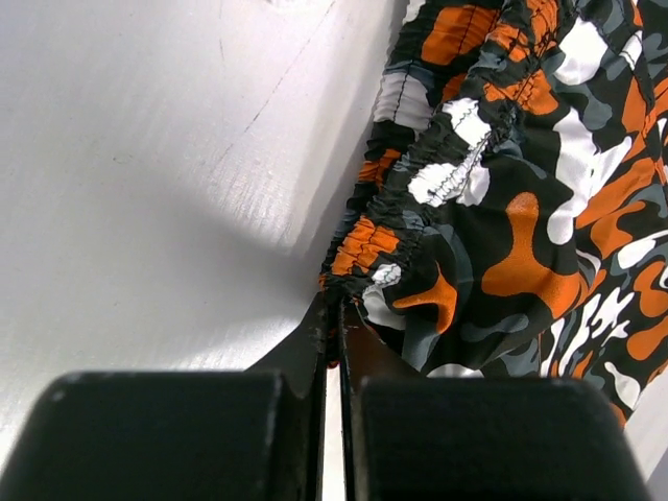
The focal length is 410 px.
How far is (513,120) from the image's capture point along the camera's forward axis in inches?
5.47

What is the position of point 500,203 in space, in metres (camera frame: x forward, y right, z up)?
(0.151, 0.061, 0.018)

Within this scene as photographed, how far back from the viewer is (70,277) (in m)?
0.104

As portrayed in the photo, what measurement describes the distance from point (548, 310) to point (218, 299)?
123mm

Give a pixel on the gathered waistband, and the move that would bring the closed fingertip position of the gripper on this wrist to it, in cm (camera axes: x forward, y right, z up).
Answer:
[418,177], offset (-2.1, 2.7, 4.1)

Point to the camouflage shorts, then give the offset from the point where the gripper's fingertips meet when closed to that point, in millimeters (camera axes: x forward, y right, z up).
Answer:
(522, 209), offset (3, 71, 33)

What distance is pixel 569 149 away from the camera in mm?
156

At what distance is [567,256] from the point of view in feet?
0.521

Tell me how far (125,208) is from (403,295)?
0.296ft

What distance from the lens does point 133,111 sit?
0.099 meters

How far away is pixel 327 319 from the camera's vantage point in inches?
4.74

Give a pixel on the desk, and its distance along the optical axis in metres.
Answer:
(157, 209), 0.109 metres

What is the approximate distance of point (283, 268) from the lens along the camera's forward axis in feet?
0.450

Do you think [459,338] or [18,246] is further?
[459,338]

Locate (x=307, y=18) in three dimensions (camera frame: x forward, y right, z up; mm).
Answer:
(113, -8, 64)

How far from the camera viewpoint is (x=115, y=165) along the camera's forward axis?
3.96 inches

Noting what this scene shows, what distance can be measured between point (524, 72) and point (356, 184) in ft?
0.212

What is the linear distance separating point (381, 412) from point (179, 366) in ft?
0.368

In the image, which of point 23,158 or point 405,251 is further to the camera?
point 405,251

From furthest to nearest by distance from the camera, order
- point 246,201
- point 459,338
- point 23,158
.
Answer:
point 459,338 > point 246,201 > point 23,158
